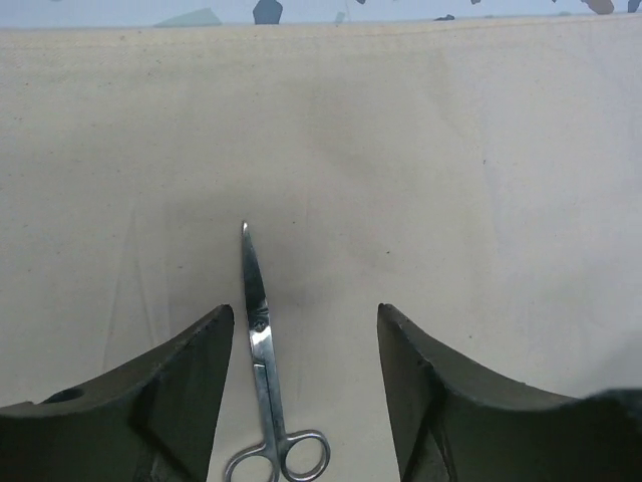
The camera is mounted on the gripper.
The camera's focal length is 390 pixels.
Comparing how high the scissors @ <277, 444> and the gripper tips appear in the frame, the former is lower.
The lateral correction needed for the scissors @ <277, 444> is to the left.
